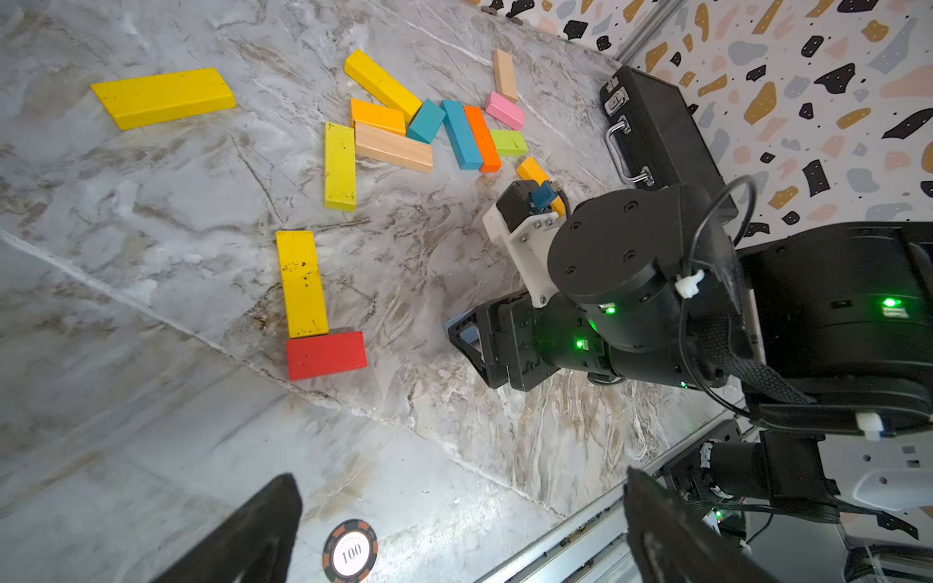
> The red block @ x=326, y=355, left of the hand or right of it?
left
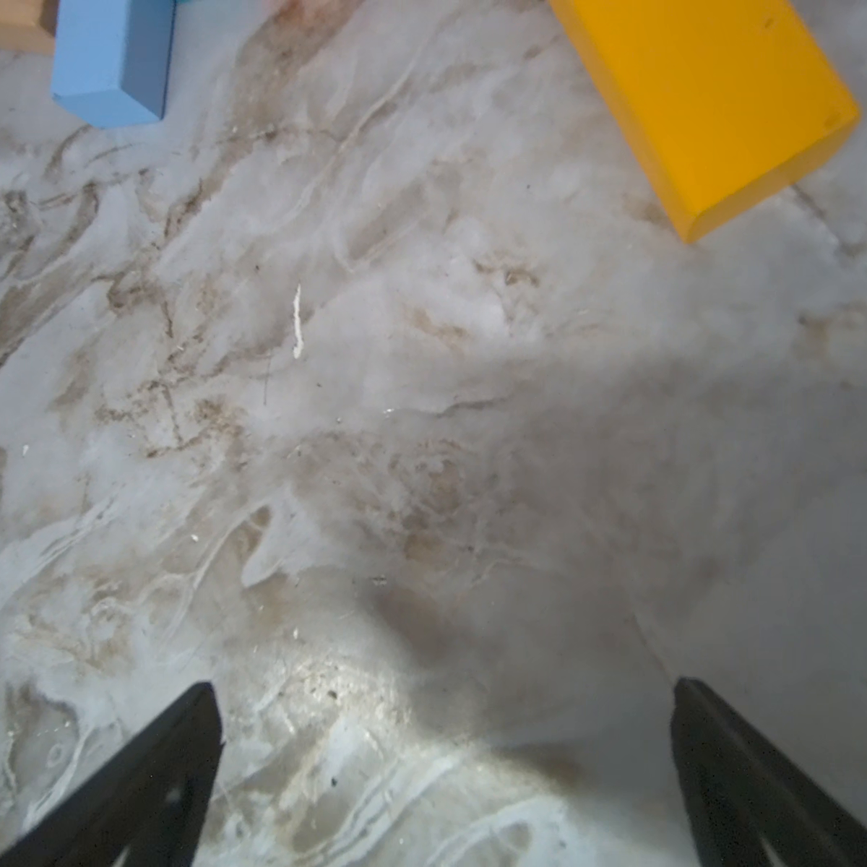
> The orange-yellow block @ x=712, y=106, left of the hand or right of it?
right
